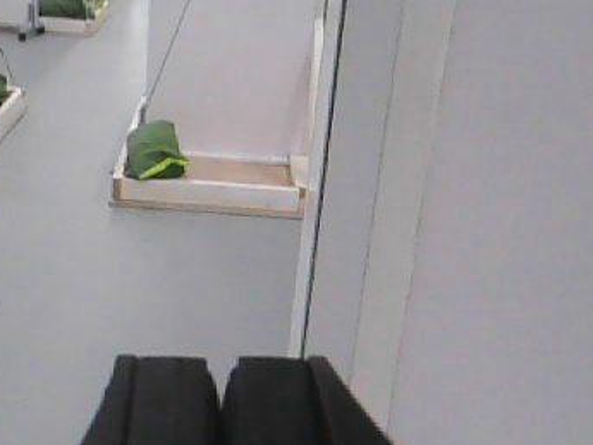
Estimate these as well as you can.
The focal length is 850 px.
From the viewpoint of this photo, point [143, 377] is 10.4 centimeters away.
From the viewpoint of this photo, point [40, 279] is 224.3 centimeters away.
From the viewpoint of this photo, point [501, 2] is 47.2 centimeters away.
